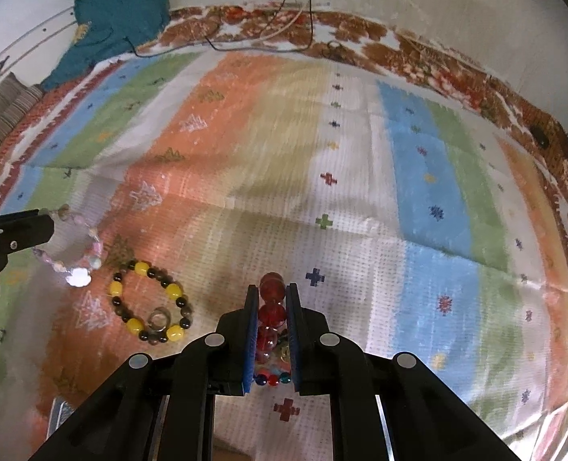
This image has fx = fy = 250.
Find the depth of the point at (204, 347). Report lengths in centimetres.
7.3 centimetres
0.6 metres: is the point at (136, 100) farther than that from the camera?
no
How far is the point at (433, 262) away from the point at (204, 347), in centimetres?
24.1 centimetres
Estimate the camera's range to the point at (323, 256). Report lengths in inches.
8.7 inches
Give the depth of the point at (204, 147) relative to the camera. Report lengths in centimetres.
28.3 centimetres
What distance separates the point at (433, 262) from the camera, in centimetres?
22.7 centimetres
